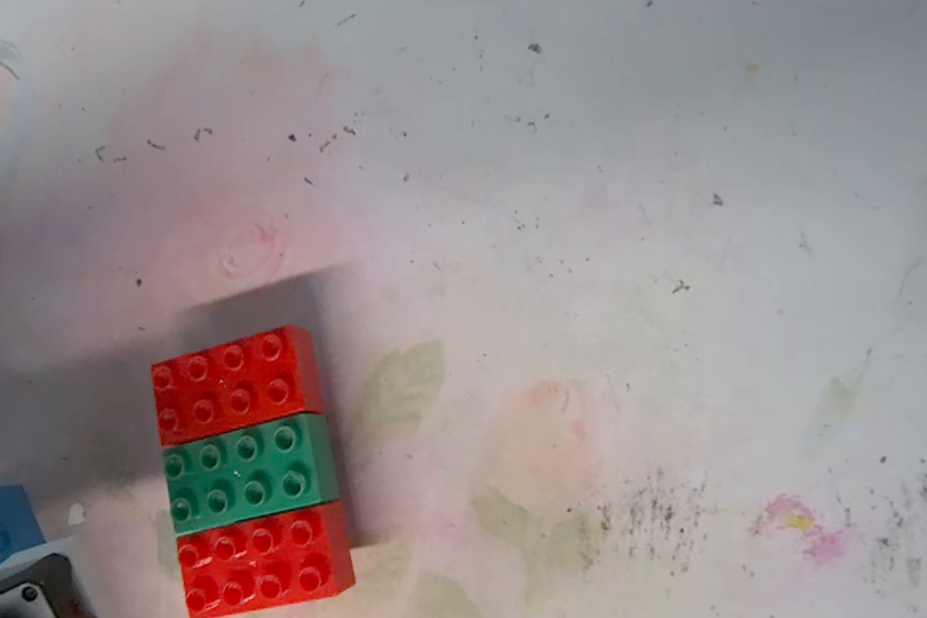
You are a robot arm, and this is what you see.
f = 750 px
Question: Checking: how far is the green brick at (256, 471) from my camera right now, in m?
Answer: 0.288 metres

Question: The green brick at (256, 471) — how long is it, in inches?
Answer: 2.6 inches

